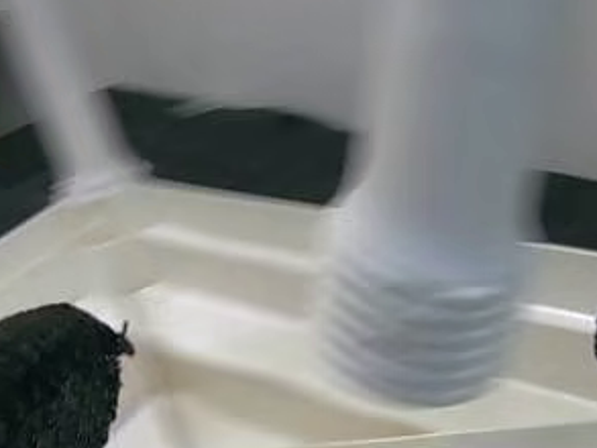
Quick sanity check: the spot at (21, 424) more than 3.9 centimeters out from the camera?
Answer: yes
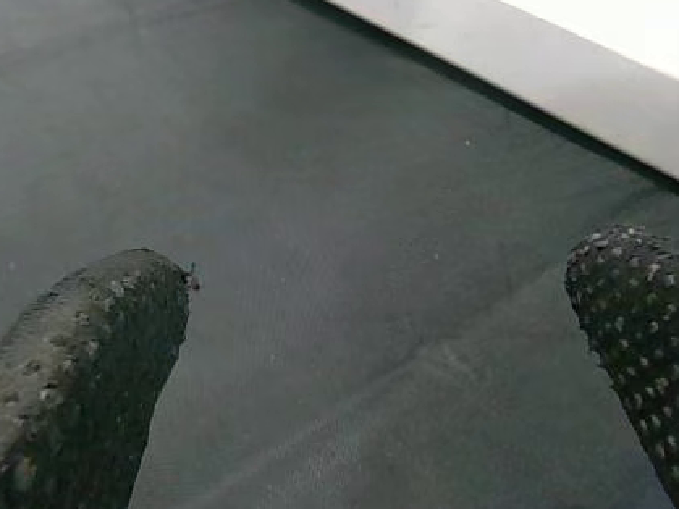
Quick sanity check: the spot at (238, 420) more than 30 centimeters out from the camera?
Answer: no
